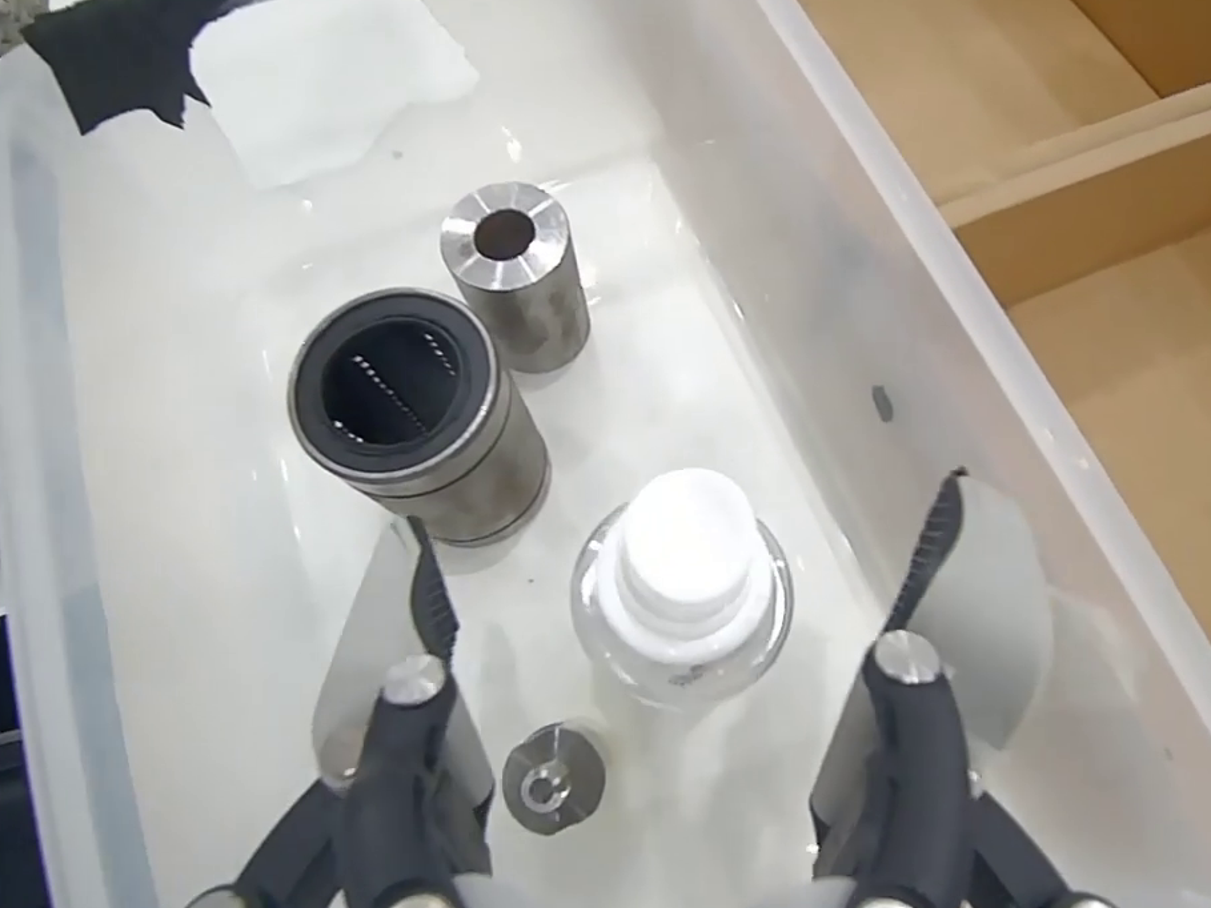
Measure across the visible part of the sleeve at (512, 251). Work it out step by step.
Actual span ≈ 6.0 cm
Edge pixels: (480, 187), (567, 362)
Span in the image = √((567 − 480)² + (362 − 187)²) = 195 px
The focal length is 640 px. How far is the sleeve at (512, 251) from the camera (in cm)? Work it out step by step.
Distance from the camera = focal length × actual span / span in the image = 640 × 6.0 / 195 = 19.7 cm
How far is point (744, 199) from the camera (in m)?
0.199
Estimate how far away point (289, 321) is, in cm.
23.5
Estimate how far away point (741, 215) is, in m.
0.206
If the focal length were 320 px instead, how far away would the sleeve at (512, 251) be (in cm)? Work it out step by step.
Distance from the camera = focal length × actual span / span in the image = 320 × 6.0 / 195 = 9.8 cm
